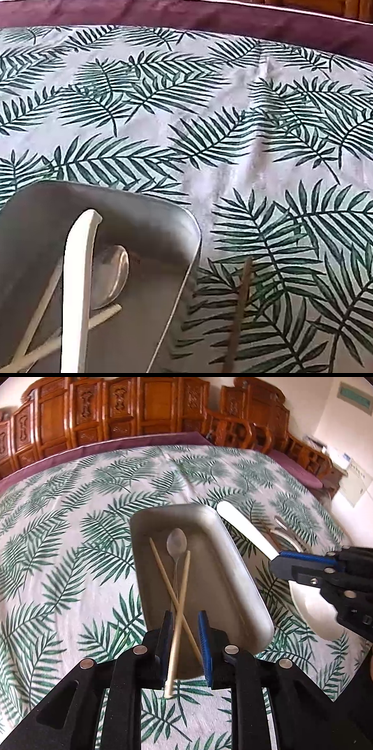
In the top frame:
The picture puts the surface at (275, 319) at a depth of two hundred fifty-seven millimetres.
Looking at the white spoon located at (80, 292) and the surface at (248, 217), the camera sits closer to the white spoon located at (80, 292).
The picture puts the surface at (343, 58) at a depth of five hundred sixty-four millimetres.
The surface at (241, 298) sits two hundred sixty-eight millimetres from the camera.
